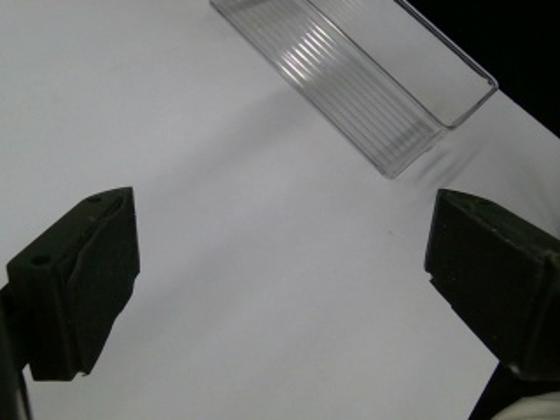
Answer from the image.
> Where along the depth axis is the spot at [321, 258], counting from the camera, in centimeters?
Maybe 28.1 cm.
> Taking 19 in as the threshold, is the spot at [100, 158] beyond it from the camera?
No
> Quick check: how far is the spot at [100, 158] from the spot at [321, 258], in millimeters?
approx 173 mm
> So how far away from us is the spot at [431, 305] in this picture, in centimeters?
Approximately 29.3 cm.
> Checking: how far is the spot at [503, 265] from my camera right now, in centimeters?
Its depth is about 7.9 cm.
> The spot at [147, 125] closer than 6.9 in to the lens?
No
